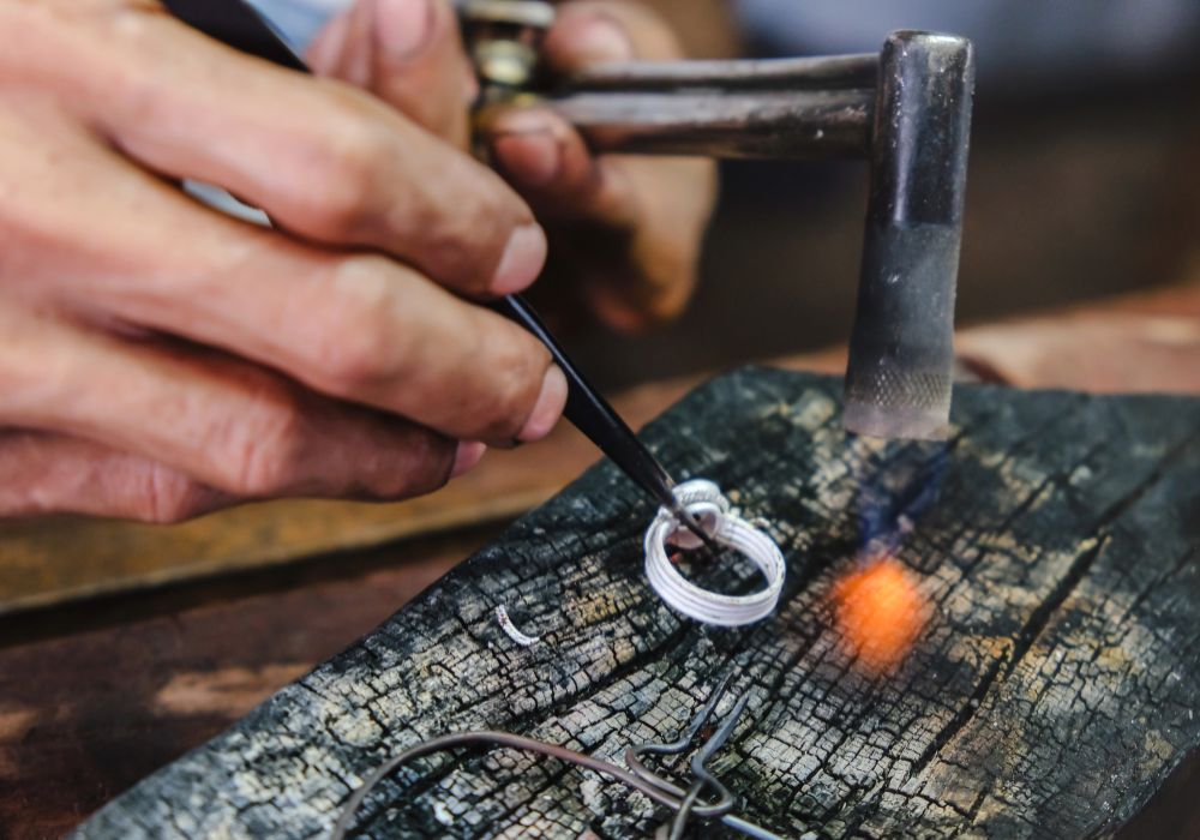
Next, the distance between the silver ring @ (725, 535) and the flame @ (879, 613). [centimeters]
2.5
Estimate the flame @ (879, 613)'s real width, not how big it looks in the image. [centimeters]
1.7
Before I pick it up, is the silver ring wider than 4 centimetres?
No
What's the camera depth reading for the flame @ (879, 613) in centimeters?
23.0
